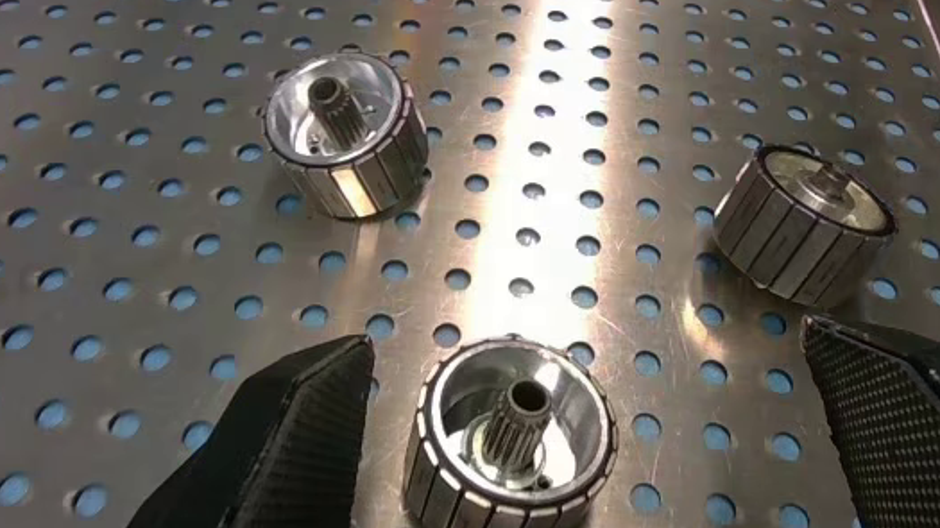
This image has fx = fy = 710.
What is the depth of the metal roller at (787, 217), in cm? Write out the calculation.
True size ≈ 3.4 cm
Edges: (738, 181), (862, 272)
Size in pixels = √((862 − 738)² + (272 − 181)²) = 154 px
Distance = focal length × true size / size in pixels = 710 × 3.4 / 154 = 15.7 cm
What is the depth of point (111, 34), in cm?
20.7
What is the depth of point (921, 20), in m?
0.244
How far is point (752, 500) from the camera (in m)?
0.140
